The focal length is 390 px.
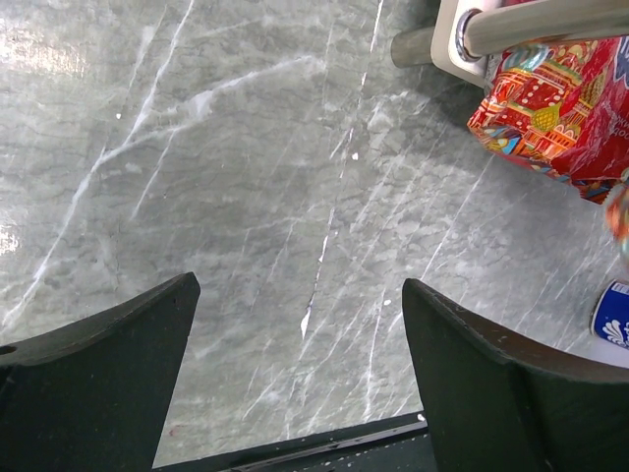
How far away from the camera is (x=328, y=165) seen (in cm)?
28.8

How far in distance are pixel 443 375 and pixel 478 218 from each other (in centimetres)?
33.0

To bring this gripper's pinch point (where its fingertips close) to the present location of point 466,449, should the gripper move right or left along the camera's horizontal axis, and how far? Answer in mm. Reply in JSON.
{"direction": "right", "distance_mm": 41}

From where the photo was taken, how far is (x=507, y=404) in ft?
0.22

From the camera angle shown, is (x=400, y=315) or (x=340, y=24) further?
(x=400, y=315)

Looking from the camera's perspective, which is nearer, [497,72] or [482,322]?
[482,322]

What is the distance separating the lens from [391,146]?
1.026ft

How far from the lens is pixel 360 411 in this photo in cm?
38.4

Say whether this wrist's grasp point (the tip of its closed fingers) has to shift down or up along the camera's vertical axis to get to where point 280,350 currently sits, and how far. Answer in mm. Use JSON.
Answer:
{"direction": "down", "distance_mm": 73}

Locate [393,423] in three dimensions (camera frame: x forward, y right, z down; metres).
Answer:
(0.420, 0.088, 0.203)

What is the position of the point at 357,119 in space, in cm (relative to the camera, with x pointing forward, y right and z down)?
(29.0, 3.3, -9.0)

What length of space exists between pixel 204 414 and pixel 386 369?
0.18 metres

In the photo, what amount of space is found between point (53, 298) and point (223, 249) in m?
0.10

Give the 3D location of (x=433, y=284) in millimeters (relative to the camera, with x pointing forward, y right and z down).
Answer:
(389, 122, 47)

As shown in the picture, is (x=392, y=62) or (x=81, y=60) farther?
(x=392, y=62)

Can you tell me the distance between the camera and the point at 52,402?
0.07m

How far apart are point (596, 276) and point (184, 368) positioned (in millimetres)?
614

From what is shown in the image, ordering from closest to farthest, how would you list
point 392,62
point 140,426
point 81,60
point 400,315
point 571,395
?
point 571,395 < point 140,426 < point 81,60 < point 392,62 < point 400,315

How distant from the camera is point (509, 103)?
0.760 feet

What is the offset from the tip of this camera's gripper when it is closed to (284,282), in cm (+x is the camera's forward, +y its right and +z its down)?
(14.7, -1.6, 1.6)

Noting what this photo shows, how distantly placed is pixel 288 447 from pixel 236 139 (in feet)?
0.90

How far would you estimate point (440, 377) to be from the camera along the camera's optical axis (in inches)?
4.07

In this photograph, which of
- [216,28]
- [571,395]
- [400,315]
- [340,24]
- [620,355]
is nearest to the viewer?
[571,395]

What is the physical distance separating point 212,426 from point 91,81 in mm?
253

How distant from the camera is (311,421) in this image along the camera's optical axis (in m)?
0.35

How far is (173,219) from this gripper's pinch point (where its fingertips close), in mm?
127

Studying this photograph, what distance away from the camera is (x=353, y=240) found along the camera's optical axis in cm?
32.0
